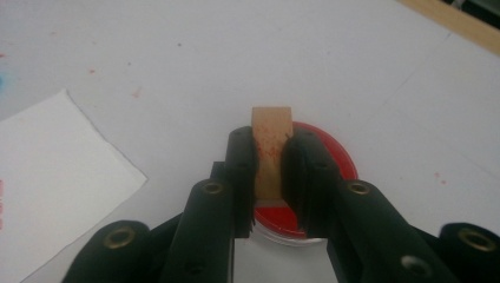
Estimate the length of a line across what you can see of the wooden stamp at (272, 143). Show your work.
Actual size ≈ 3.7 cm
Endpoints: (272, 107), (272, 206)
Size in pixels = 206 - 107 = 99 px
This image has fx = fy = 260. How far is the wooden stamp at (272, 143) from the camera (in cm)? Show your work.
Distance = focal length × actual size / size in pixels = 260 × 3.7 / 99 = 9.7 cm
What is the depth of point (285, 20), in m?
0.258
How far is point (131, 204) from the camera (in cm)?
15.2
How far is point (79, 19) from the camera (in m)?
0.229
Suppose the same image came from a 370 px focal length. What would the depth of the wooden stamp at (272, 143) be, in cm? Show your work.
Distance = focal length × actual size / size in pixels = 370 × 3.7 / 99 = 13.8 cm
